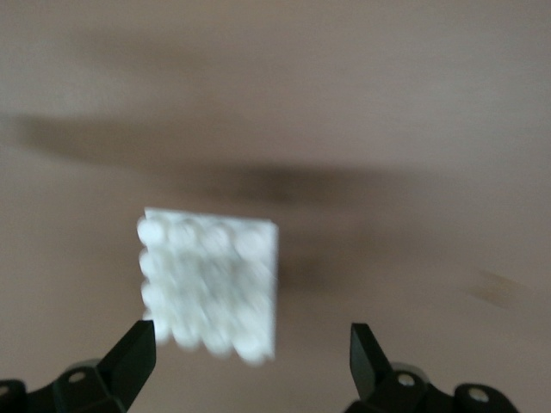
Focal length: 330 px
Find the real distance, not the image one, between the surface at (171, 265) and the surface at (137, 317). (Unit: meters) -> roughly 0.147m
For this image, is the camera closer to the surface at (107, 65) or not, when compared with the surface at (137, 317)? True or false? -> true
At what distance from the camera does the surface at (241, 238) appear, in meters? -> roughly 0.224m
